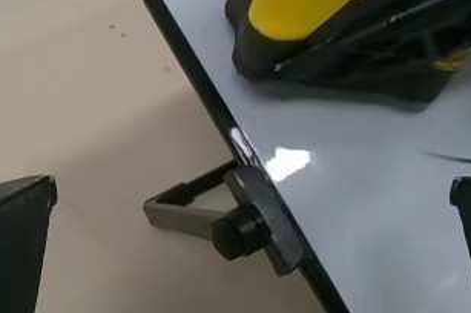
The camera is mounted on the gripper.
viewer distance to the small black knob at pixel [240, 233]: 7 inches
